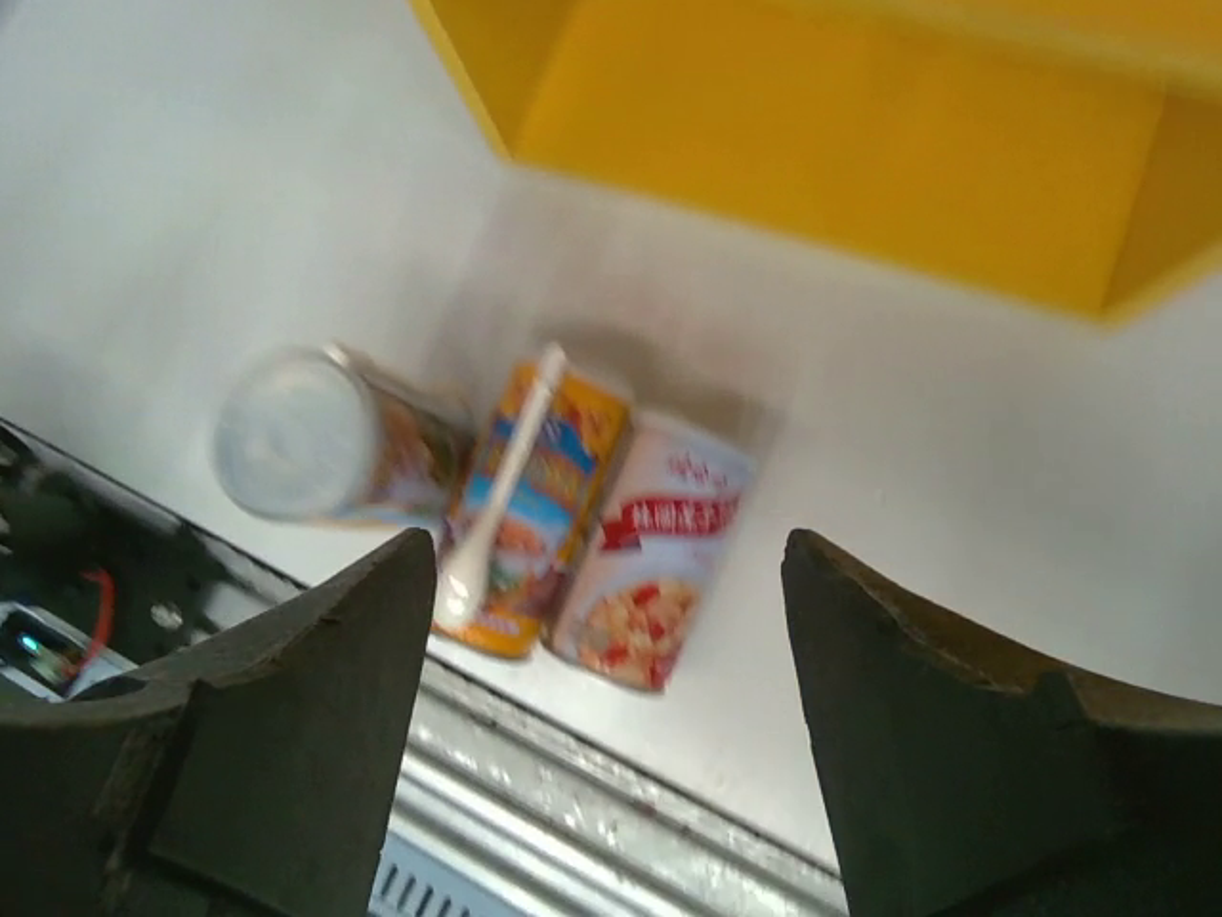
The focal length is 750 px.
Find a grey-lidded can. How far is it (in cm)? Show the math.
Location: (325, 438)
Edges: (341, 520), (346, 348)
Apparent size = √((346 - 341)² + (520 - 348)²) = 172 px
True size ≈ 6.5 cm
Distance = focal length × true size / apparent size = 750 × 6.5 / 172 = 28.3 cm
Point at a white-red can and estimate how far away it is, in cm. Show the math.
Location: (621, 625)
Edges: (601, 673), (702, 430)
Apparent size = √((702 - 601)² + (673 - 430)²) = 263 px
True size ≈ 11.7 cm
Distance = focal length × true size / apparent size = 750 × 11.7 / 263 = 33.4 cm
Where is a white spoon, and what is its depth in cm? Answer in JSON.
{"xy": [464, 572], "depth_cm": 33.3}
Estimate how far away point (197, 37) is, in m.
0.481
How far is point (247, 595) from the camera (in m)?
0.425
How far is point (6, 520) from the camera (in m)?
0.373
